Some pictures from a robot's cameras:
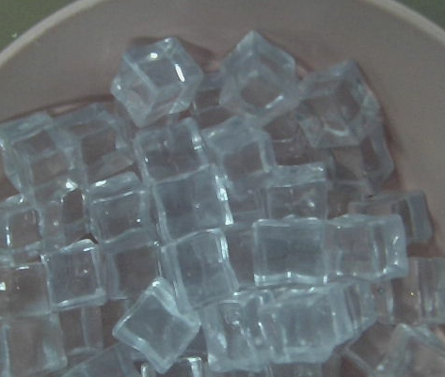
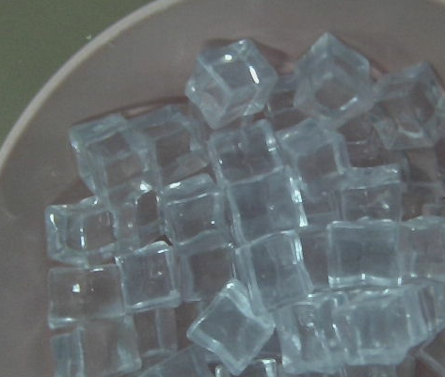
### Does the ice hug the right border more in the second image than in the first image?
yes

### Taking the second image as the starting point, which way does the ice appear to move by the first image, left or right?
left

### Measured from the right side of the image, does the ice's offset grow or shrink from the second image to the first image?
grow

